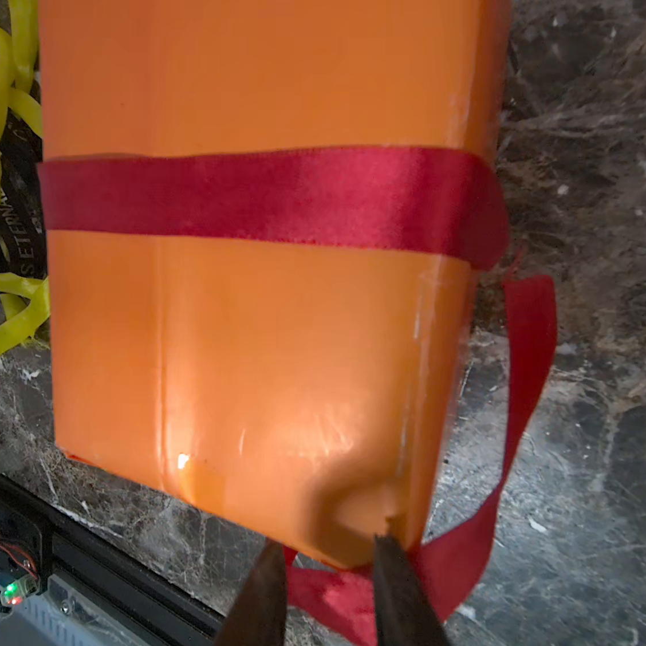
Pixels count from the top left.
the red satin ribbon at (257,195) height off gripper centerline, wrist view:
3.0 in up
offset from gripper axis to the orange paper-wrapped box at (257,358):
0.8 in left and 1.5 in up
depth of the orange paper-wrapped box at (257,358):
4.0 in
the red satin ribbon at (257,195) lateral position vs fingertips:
0.7 in left
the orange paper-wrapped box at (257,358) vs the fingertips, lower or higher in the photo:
higher
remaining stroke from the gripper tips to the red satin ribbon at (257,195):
1.5 in
